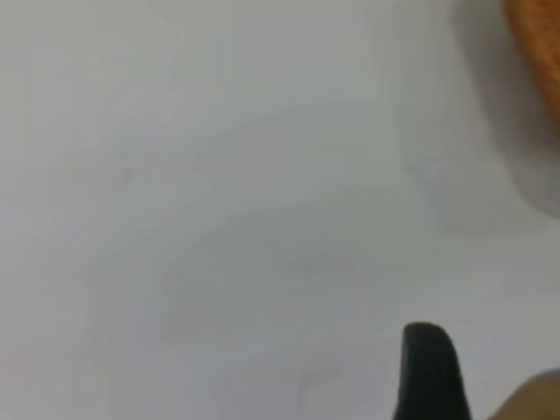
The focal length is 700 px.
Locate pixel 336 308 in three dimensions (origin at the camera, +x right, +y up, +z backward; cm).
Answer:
(3.5, -6.1, -43.4)

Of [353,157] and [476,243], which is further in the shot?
[353,157]

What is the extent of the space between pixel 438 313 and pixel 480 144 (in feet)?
0.409

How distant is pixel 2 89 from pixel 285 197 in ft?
0.754

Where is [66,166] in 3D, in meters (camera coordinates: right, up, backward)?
(-0.148, 0.030, -0.499)

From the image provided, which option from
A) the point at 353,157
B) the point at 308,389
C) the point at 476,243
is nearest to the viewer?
the point at 308,389

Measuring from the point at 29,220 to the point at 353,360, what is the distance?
0.236 meters

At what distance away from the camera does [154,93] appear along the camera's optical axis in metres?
0.518

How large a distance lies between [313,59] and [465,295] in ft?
0.680

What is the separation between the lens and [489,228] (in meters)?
0.447

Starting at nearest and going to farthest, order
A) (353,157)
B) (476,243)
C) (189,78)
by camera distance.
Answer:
(476,243), (353,157), (189,78)

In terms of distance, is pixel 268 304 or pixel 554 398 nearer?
pixel 268 304

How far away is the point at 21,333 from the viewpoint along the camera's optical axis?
1.474 ft

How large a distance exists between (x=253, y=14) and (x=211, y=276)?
21.4 cm

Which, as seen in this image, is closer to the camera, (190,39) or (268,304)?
(268,304)

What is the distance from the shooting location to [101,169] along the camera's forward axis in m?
0.495

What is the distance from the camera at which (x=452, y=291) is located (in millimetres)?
431

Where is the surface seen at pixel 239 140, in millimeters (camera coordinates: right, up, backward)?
(-28, 48, -494)

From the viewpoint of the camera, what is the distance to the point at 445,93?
0.495 meters

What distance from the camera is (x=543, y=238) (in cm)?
44.0

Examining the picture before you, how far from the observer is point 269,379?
0.419 meters

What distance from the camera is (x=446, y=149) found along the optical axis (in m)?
0.475

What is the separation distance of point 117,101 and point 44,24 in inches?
3.83
